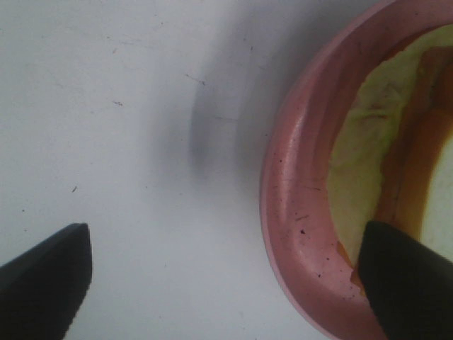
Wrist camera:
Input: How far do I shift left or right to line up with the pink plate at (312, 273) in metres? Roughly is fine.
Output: right by 0.05
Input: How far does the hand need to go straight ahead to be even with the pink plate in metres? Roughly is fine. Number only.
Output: 0.07
